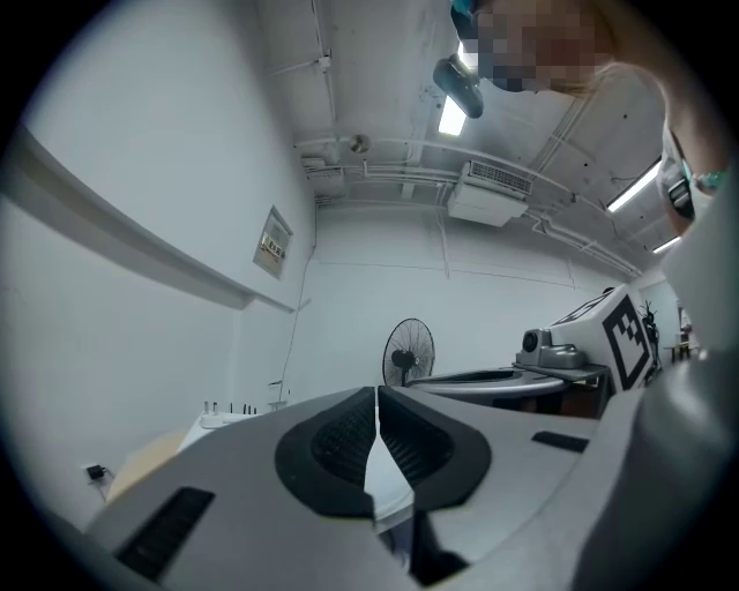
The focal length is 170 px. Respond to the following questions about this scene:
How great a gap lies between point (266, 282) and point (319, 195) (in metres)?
1.53

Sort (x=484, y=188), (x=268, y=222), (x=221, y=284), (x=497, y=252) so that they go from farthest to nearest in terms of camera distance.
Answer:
(x=497, y=252), (x=484, y=188), (x=268, y=222), (x=221, y=284)

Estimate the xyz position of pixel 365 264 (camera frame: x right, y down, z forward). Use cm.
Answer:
(-7.6, -41.8, 206.5)

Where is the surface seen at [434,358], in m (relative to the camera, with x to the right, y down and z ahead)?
(0.671, 0.629, 1.752)

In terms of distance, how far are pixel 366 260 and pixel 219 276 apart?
1530 mm

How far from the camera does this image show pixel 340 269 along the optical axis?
6.728ft

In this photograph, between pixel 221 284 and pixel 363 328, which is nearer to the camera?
pixel 221 284

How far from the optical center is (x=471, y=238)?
7.068 feet

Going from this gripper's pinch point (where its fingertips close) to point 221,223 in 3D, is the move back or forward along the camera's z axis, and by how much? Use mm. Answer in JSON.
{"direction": "forward", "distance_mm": 673}

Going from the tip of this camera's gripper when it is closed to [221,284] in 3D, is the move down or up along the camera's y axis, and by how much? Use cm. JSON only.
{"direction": "up", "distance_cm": 15.8}

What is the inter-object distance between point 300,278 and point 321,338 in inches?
29.20

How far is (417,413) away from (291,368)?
77.26 inches

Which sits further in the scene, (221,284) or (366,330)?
(366,330)

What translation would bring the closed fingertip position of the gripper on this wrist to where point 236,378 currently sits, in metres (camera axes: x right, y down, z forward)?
(-1.035, 0.542, 0.948)

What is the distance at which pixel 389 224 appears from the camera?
2.21 meters

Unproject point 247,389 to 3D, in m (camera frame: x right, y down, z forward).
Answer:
(-0.990, 0.719, 1.126)

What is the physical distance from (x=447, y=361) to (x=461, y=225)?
1.84m

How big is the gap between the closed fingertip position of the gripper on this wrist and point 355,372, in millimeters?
1749

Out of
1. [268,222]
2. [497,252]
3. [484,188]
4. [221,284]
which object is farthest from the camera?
[497,252]

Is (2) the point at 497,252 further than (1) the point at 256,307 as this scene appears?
Yes

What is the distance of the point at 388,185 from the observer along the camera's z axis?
2133 mm

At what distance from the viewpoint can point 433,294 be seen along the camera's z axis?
195.5cm

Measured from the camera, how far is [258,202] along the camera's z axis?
1.08 m

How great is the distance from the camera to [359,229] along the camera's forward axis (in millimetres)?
2203

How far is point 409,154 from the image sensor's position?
1.57m

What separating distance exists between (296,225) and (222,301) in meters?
1.12

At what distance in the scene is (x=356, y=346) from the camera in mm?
1782
